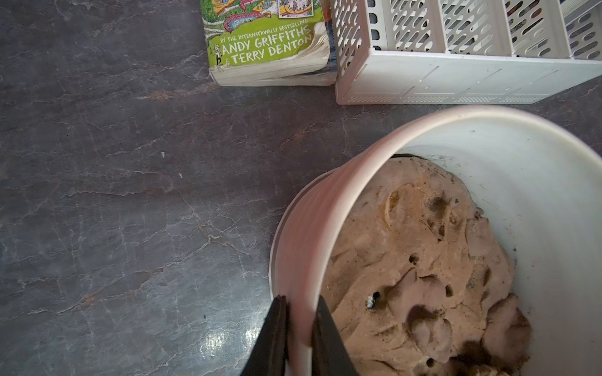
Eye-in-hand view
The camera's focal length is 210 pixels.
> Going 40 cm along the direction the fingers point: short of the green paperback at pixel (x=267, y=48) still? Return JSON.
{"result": false}
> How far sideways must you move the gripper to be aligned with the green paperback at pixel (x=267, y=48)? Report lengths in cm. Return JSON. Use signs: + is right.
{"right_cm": -3.3}
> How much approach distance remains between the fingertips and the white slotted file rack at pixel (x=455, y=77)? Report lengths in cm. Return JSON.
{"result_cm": 20.7}
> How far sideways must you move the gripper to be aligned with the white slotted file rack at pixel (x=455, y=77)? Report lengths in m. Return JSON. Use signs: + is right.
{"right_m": 0.181}
